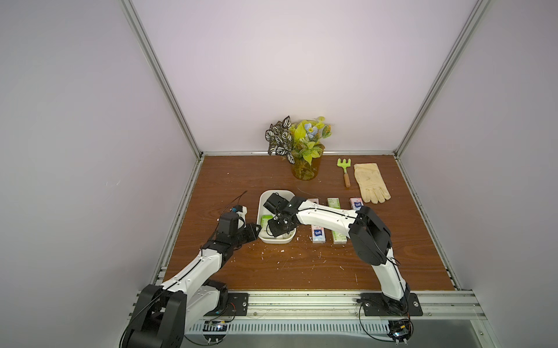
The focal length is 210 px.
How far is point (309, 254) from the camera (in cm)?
86.9
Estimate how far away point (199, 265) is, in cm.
53.9
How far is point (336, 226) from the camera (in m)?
0.56
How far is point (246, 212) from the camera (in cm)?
83.7
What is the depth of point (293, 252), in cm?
87.3
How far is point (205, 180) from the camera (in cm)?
114.1
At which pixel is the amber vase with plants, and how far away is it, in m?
(301, 141), 0.983 m
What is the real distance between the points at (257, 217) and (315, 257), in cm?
29.0
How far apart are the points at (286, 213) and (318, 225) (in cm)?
10.6
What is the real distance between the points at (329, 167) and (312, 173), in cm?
12.3
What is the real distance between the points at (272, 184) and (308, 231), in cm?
31.6
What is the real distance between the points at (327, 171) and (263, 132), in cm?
41.2
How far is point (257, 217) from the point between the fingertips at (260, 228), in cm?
4.7
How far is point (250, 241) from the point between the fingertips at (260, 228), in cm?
10.4
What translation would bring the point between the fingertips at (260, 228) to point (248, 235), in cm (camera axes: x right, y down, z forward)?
-3.1, -0.1, -10.3
